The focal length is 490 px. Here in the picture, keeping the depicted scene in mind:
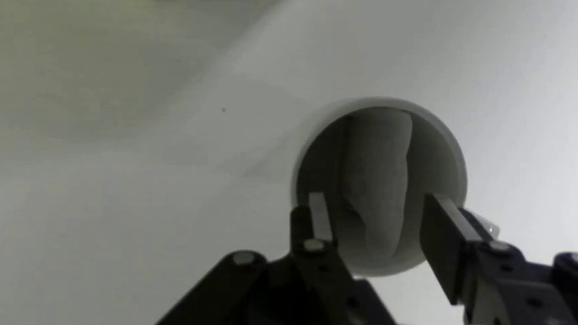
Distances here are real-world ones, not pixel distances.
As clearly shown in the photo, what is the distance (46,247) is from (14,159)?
0.06m

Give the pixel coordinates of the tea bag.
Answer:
[379, 169]

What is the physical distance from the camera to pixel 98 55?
279 millimetres

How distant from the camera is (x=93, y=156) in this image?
28.8 cm

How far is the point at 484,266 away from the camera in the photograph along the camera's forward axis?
0.405ft

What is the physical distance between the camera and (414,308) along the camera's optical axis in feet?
1.03

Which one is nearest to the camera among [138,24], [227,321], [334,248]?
[227,321]

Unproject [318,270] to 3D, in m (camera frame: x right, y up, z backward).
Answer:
(0.007, -0.026, -0.117)

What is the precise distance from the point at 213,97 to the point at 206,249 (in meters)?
0.09

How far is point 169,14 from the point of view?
0.911ft

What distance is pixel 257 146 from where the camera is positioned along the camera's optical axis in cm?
29.3

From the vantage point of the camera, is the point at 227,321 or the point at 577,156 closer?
the point at 227,321

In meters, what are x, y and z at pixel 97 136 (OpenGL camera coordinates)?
(-0.110, 0.015, -0.286)

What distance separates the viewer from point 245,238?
30.2 centimetres

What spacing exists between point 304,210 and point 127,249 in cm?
17.9

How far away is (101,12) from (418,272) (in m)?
0.24

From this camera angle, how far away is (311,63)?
286 millimetres
